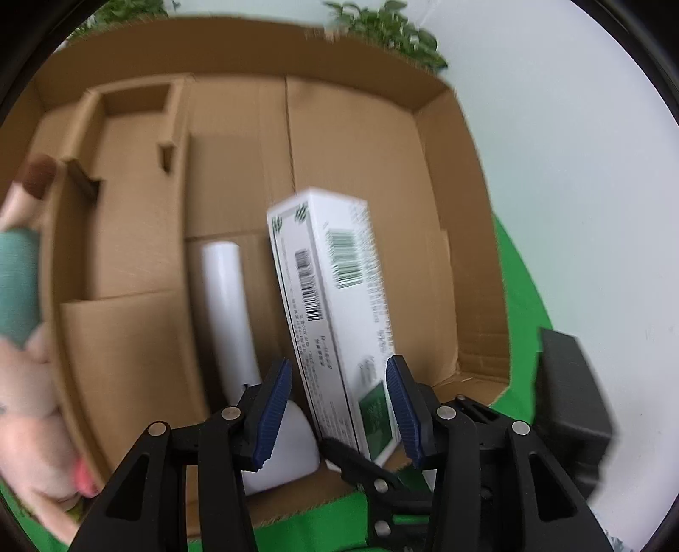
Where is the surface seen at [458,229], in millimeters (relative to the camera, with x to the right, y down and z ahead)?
(126, -70, 256)

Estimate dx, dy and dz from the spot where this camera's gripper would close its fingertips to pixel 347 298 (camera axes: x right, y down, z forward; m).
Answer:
(0.004, -0.033, 0.005)

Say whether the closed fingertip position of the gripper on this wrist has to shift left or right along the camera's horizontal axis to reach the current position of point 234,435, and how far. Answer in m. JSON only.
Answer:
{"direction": "left", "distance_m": 0.033}

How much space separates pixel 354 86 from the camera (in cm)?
21.9

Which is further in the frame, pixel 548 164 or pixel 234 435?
pixel 548 164

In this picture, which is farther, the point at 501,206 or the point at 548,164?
the point at 501,206

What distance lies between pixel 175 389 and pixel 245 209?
13.1 cm

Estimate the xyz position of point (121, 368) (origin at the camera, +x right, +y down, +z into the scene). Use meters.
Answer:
(-0.113, 0.038, 0.097)

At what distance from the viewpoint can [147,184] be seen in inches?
4.50

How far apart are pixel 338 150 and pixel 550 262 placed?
0.57 meters

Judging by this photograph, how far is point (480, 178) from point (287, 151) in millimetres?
187

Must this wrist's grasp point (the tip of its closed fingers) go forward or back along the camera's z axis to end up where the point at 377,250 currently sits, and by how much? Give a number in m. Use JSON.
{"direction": "forward", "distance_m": 0.101}

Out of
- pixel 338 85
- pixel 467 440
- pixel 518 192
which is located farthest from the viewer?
pixel 518 192

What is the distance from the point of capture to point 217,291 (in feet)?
0.46

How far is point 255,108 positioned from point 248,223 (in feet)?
0.38

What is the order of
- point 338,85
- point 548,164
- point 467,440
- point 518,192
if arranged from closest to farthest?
1. point 467,440
2. point 338,85
3. point 548,164
4. point 518,192

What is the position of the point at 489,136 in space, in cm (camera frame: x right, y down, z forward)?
(40.4, -43.0, 52.9)

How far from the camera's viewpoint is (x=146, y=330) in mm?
108

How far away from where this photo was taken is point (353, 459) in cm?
12.7

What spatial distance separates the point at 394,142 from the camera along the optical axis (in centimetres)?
25.5

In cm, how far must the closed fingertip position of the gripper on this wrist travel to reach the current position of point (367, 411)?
3.6

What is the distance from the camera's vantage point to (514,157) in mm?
490

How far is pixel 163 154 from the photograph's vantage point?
105 mm

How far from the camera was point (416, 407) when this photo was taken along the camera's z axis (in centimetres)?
8.3

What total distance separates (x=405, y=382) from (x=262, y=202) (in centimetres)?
16.0

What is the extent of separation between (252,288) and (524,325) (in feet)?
1.56

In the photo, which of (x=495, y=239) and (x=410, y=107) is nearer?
(x=495, y=239)
